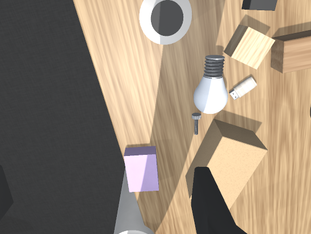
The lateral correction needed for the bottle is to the right.
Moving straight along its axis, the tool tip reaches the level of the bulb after 25.2 cm.
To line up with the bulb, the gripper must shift right.
